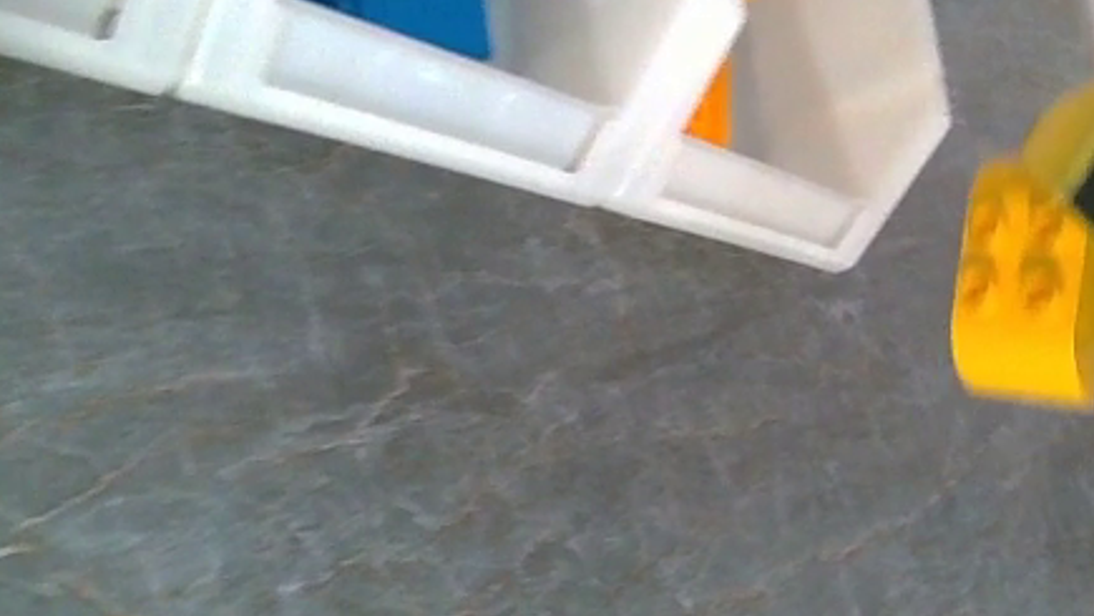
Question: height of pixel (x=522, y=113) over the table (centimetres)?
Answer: 4.2cm

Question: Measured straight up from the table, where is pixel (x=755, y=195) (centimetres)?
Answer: 4.2cm

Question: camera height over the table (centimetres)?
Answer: 23.1cm

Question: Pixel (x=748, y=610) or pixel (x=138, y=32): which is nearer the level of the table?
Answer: pixel (x=748, y=610)

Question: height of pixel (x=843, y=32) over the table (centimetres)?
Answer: 4.7cm

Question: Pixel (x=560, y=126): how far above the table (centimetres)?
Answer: 4.2cm

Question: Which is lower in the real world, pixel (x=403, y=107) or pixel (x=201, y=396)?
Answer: pixel (x=201, y=396)

